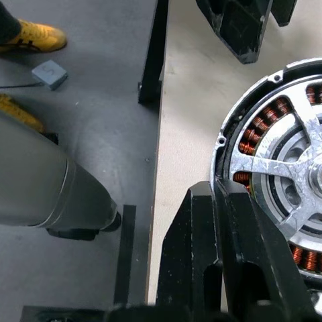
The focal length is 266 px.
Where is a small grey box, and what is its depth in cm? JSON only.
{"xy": [50, 72], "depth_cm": 81.6}
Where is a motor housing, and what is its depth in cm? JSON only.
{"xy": [255, 138], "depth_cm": 11.0}
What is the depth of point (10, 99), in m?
0.733
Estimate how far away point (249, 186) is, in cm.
10.7
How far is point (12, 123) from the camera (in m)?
0.206
